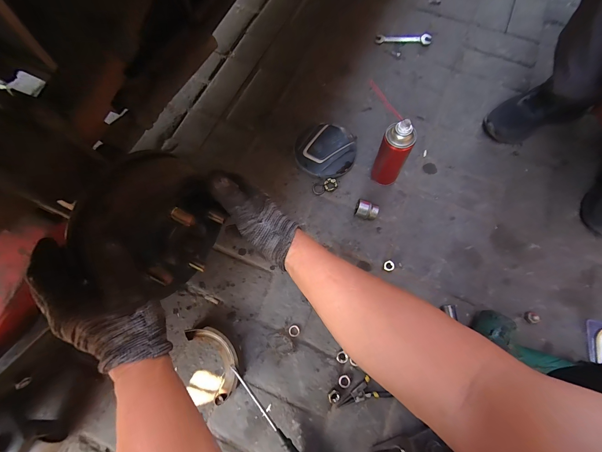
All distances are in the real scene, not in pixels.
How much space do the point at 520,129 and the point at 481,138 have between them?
80 millimetres

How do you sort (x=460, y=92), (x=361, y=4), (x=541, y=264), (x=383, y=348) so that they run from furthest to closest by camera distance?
(x=361, y=4)
(x=460, y=92)
(x=541, y=264)
(x=383, y=348)

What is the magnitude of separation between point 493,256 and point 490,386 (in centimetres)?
46.2

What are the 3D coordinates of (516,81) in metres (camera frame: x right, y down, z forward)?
(0.579, -0.387, 0.727)

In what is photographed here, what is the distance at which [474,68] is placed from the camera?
29.50 inches

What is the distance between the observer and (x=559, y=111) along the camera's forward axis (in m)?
0.610

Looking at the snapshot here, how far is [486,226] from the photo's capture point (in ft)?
1.950

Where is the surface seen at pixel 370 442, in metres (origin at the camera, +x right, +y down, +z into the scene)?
(0.123, 0.380, 0.474)

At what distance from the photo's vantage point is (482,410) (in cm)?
20.2

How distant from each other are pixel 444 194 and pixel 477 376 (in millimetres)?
494

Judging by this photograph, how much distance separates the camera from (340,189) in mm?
636

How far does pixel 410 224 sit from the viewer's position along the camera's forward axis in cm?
60.1

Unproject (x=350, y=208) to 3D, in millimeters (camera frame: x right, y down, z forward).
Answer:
(113, -39, 616)

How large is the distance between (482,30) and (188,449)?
1.134 m

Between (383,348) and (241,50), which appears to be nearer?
(383,348)

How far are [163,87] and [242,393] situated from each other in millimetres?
530

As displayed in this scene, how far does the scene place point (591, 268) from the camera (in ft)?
1.861

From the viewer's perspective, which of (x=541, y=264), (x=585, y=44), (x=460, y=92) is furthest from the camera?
(x=460, y=92)

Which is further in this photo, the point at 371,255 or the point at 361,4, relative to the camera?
the point at 361,4

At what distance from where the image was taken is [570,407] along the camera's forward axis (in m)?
0.174

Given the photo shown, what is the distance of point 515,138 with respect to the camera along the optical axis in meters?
0.656

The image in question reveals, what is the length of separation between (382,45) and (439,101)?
0.237 metres
